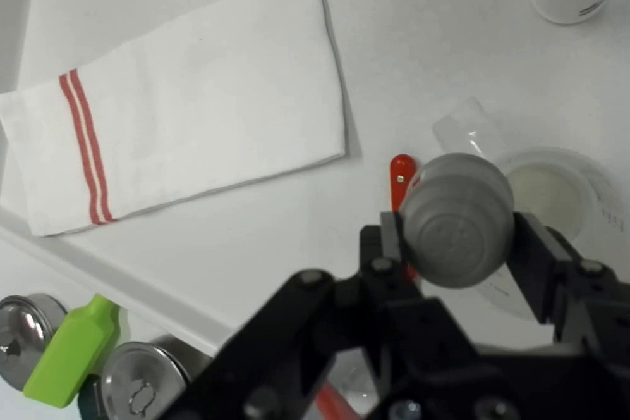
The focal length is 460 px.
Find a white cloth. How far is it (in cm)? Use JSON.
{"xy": [201, 112], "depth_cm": 37.7}
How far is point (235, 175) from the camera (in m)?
0.370
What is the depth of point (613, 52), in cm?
27.7
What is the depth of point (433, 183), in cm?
15.8
